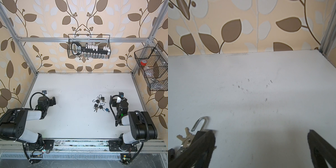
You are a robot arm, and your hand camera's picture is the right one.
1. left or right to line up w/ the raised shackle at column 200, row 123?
Left.
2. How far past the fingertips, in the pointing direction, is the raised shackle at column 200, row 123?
81 mm.
